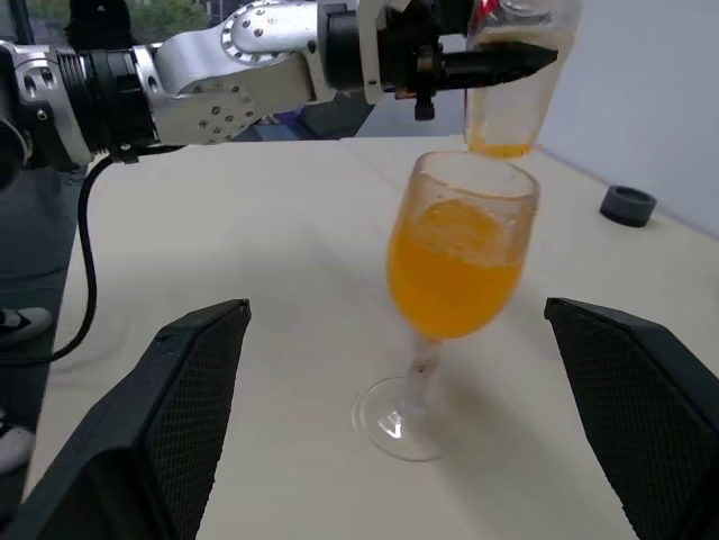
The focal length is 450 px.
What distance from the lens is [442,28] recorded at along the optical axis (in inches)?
10.00

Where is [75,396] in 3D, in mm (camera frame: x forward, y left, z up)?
(274, 174, -76)

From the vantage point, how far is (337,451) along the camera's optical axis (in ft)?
0.86

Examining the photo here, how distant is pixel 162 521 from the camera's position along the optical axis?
63 mm

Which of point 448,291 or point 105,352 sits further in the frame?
point 105,352

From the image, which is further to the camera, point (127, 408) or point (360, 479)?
point (360, 479)

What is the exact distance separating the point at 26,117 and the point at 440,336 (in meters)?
0.26

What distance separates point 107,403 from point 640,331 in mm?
86

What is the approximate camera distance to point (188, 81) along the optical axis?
0.843 ft

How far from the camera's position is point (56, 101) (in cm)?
24.7

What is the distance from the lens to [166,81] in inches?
10.36

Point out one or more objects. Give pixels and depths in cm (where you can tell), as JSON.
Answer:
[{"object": "little orange liquid", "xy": [498, 147]}, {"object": "orange drink", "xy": [455, 264], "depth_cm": 19.8}]

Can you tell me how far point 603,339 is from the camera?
0.270 ft

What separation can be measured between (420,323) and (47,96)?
0.24m

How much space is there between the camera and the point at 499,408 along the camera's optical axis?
30.7 cm

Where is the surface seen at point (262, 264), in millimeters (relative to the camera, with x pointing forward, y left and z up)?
(408, 83, 10)

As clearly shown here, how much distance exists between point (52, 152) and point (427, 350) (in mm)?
250

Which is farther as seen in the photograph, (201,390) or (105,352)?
(105,352)
